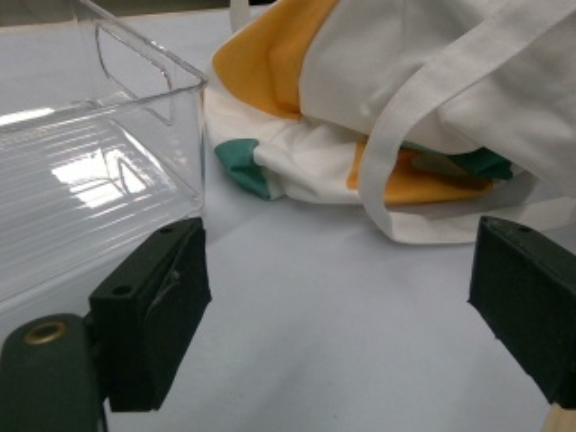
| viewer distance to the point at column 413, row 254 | 22 centimeters |
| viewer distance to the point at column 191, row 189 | 22 centimeters |
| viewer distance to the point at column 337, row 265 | 21 centimeters |
